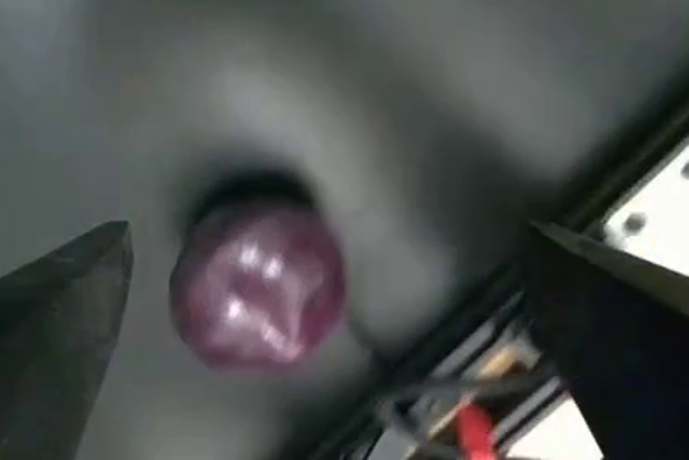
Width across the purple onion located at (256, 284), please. The purple onion located at (256, 284): about 0.062 m.
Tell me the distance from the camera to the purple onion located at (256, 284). About 0.196 m.
